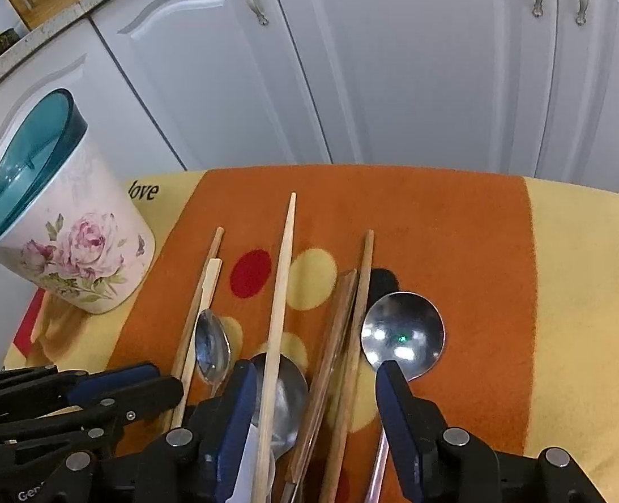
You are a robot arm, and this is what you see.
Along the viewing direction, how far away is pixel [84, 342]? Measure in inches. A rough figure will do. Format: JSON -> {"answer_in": 9}
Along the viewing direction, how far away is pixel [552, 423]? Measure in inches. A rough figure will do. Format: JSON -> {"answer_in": 5}
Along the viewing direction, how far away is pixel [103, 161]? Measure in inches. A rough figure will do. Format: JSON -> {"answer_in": 8}
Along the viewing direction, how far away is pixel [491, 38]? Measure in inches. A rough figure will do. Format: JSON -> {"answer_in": 16}
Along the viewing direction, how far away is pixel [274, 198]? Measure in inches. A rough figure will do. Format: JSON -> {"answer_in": 10}
